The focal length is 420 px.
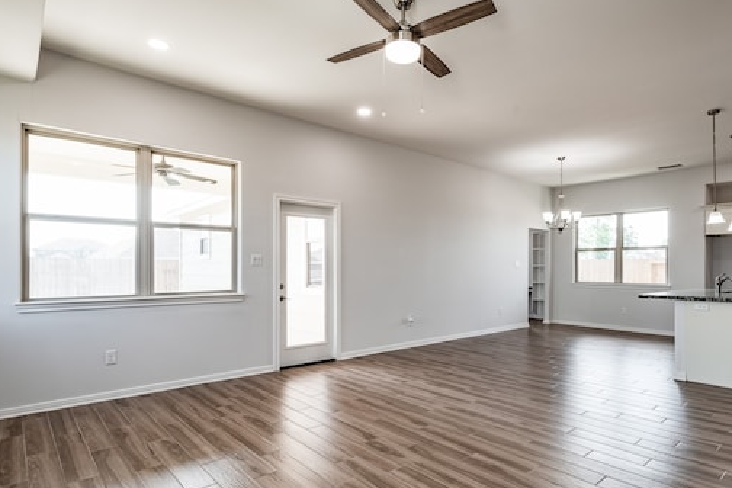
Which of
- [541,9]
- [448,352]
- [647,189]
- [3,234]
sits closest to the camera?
[541,9]

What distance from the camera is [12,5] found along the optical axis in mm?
2765

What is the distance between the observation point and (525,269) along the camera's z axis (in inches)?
342

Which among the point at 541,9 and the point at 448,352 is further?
the point at 448,352

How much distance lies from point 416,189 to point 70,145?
170 inches

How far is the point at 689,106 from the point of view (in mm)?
4448

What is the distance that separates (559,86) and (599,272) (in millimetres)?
5736

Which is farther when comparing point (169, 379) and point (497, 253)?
point (497, 253)

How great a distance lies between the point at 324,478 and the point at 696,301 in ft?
14.2

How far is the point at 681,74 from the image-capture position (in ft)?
12.2

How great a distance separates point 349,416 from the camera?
3.57 m

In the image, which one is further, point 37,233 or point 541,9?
point 37,233

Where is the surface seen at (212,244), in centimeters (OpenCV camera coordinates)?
(-166, 1, 481)

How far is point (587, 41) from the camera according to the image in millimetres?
3245

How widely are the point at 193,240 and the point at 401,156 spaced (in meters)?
3.27

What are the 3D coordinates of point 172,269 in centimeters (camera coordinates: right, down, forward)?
(-199, 26, 457)

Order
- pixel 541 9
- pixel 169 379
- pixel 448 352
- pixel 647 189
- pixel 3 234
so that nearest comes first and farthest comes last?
pixel 541 9
pixel 3 234
pixel 169 379
pixel 448 352
pixel 647 189

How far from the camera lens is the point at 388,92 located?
14.5 feet

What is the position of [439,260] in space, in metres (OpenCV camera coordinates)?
(1.25, 0.28, 6.97)

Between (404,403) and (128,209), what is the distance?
10.7 ft

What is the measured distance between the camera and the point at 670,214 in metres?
7.45

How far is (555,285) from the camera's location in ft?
30.0

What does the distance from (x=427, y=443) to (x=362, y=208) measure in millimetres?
3581
